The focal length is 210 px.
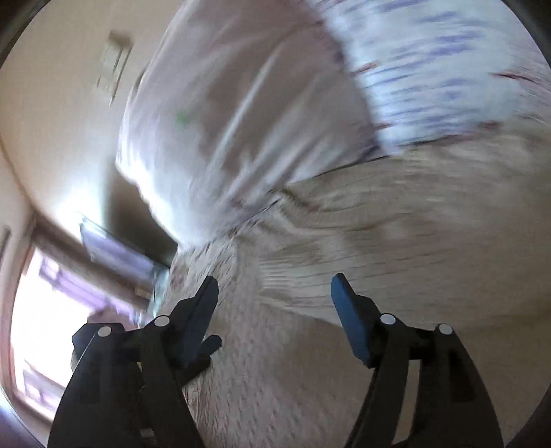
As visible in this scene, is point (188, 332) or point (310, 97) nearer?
point (188, 332)

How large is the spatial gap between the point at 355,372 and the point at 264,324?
0.125m

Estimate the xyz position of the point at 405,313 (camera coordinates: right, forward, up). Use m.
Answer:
(0.098, 0.127, -0.067)

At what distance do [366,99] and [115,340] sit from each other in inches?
10.52

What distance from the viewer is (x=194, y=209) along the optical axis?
1.067 feet

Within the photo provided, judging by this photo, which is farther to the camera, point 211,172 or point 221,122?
point 211,172

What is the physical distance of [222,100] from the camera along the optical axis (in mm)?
198

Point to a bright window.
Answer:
(45, 310)

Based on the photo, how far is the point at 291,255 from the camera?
25.1 centimetres

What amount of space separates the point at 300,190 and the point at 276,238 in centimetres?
7.2

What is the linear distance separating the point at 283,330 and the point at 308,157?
192 mm

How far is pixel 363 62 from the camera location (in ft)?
0.456

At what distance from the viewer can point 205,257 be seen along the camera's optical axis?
0.448m

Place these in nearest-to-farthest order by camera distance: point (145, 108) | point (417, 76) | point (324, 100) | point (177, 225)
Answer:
point (417, 76), point (324, 100), point (145, 108), point (177, 225)

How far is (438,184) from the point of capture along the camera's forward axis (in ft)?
0.480

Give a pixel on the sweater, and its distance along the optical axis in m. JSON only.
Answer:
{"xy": [379, 241], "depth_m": 0.174}

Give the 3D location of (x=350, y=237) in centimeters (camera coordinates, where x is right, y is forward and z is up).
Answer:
(7.5, 20.1, -1.3)

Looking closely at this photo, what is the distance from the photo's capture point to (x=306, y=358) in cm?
16.7

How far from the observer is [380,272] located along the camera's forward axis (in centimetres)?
16.0
